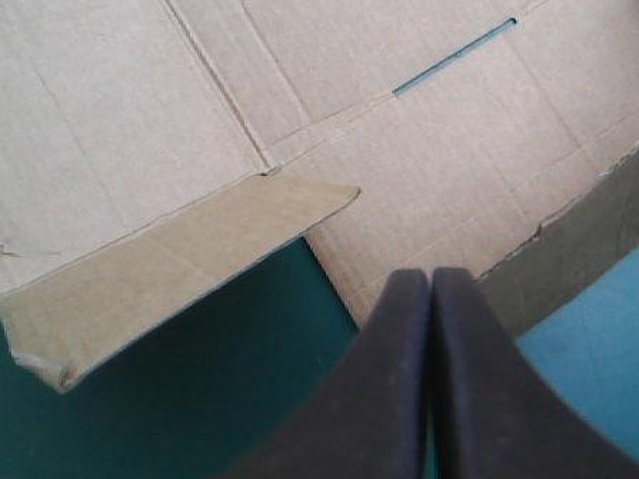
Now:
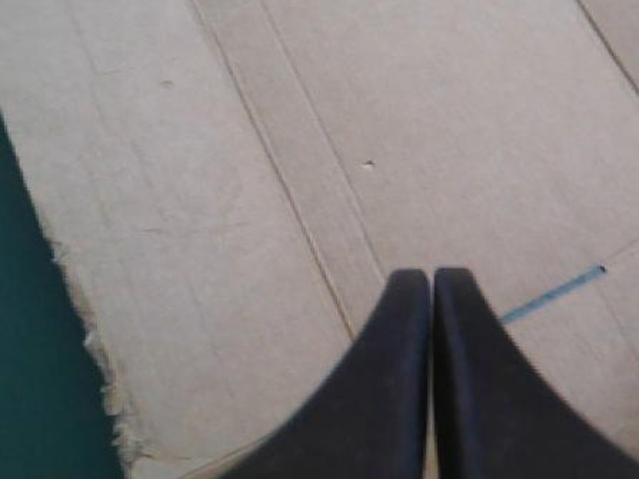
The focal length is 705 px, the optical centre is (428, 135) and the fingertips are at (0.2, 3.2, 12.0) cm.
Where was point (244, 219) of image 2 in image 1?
[100, 1]
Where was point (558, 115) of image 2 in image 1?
out of view
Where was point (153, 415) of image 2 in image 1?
[11, 212]
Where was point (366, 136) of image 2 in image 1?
out of view
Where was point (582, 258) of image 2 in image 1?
[491, 11]
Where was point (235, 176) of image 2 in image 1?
out of view
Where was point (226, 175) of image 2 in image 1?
out of view
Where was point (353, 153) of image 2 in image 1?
out of view
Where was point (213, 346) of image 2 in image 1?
[76, 137]
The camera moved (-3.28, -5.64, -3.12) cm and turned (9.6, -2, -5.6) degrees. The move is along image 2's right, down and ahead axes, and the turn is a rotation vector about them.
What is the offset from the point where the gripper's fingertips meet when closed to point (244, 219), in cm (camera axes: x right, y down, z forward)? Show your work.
Match in image 1: (100, 1)
Lens distortion: small
Corrected for the turn = (100, 1) rotated by (-9.6, 2, 5.6) degrees = (144, 93)
Disparity in y = 93 - 219 = -126 px
Pixels from centre = 93 - 135 = -42 px
Depth = (focal length * move down - pixels from centre * move ahead) / disparity = (705 * (-5.64) - (-42) * (-3.12)) / (-126) = (-3976.2 - 131.04) / (-126) = -4107.24 / (-126) = 32.6 cm
Right of the camera = (x - centre x) * depth / focal length = (244 - 428) * 32.6 / 705 = -8.5 cm
Down from the camera = (y - centre y) * depth / focal length = (219 - 135) * 32.6 / 705 = 3.9 cm
Offset = (right, down, depth) - fingertips = (-8.5, 3.9, 32.6) - (0.2, 3.2, 12.0) = (-8.7, 0.7, 20.6) cm
Between the fingers? no
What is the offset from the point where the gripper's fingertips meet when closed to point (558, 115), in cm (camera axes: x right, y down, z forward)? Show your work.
Match in image 1: out of view, so can't triangulate
Estimated depth: about 35.5 cm
Right of the camera = (x - centre x) * depth / focal length = (558 - 428) * 35.5 / 705 = 6.5 cm
Down from the camera = (y - centre y) * depth / focal length = (115 - 135) * 35.5 / 705 = -1.0 cm
Offset = (right, down, depth) - fingertips = (6.5, -1.0, 35.5) - (0.2, 3.2, 12.0) = (6.3, -4.2, 23.5) cm
Between the fingers? no
